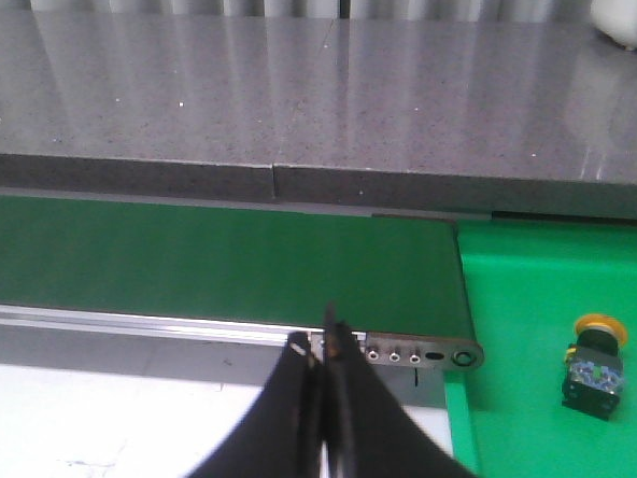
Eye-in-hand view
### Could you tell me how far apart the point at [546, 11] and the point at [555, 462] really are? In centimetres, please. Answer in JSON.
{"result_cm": 89.3}

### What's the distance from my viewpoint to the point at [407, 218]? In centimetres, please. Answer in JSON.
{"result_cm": 49.5}

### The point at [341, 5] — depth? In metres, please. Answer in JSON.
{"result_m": 1.050}

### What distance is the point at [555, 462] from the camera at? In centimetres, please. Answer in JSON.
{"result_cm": 37.2}

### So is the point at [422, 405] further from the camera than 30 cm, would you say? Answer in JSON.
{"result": true}

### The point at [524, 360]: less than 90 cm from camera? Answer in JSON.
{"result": true}

